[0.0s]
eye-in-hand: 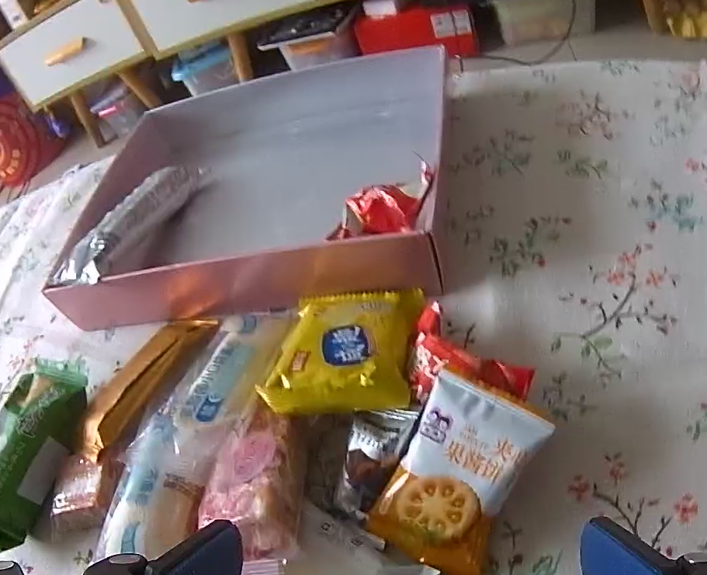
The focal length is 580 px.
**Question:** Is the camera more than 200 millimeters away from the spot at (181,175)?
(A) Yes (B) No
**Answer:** (A)

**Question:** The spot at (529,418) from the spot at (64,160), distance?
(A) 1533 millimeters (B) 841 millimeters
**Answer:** (A)

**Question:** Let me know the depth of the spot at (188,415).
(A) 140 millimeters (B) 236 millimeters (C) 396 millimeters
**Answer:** (B)

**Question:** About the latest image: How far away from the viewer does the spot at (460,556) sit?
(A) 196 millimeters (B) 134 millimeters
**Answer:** (A)

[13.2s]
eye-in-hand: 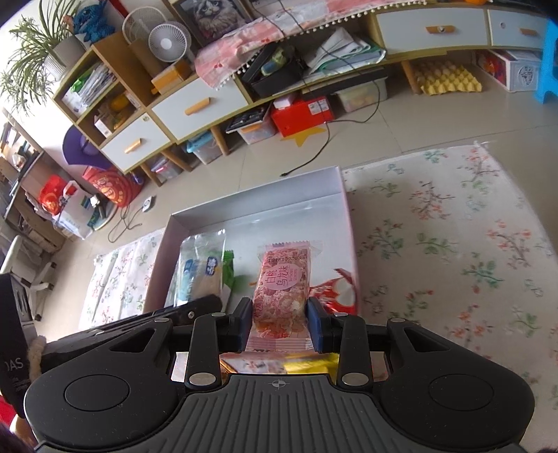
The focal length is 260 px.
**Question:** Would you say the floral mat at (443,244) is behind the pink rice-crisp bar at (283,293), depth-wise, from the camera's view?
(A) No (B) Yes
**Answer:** (B)

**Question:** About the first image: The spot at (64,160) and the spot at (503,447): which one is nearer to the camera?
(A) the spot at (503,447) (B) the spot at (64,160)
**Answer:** (A)

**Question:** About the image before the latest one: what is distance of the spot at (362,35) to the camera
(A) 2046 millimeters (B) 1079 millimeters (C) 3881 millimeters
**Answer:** (B)

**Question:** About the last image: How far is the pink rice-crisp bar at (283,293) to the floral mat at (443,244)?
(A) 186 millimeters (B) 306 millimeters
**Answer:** (A)

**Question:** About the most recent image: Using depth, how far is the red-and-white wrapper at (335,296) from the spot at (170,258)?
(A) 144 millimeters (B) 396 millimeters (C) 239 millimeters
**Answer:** (C)

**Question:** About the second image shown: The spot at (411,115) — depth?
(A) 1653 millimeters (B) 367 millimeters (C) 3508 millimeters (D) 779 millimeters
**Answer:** (D)

